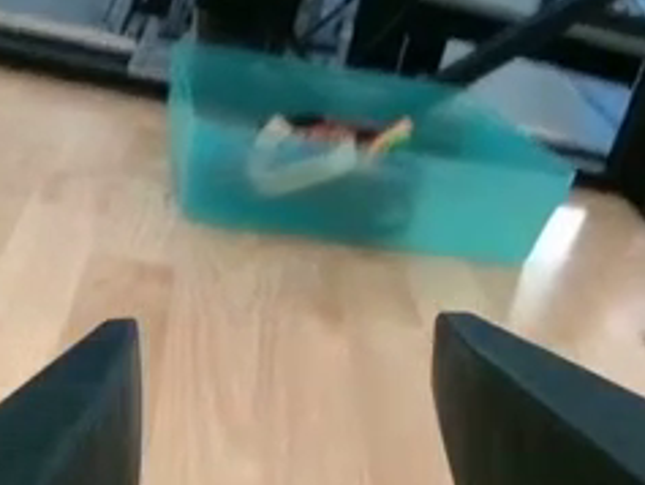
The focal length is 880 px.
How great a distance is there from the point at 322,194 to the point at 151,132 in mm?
181

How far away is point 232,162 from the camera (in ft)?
1.734

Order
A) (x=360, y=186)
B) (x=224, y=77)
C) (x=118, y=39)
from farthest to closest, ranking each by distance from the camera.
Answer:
(x=118, y=39) → (x=224, y=77) → (x=360, y=186)

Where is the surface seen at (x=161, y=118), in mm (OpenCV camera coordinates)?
(-130, -99, 692)

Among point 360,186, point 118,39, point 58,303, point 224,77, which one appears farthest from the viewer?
point 118,39

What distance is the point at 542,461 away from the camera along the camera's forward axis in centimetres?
8.3

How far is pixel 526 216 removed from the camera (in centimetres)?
58.8

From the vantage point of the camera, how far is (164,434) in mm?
359

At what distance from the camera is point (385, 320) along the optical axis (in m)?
0.498

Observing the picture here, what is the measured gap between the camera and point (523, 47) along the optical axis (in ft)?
2.439

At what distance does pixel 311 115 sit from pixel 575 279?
8.63 inches

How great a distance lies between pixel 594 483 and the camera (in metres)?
0.075

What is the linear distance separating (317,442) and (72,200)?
9.20 inches

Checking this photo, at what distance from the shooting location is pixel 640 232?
2.404 ft

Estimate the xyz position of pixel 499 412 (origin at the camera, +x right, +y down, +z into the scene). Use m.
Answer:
(0.017, 0.017, 0.091)

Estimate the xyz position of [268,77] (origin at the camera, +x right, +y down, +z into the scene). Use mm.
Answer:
(-44, -128, 680)

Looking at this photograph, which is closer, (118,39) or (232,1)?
(232,1)

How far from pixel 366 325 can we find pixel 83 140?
0.851ft

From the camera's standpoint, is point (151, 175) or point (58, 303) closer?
point (58, 303)

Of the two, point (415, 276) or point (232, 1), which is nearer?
point (415, 276)

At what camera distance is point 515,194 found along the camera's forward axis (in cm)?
57.7

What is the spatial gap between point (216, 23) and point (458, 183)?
266 millimetres

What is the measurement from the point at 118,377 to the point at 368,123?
2.062 feet
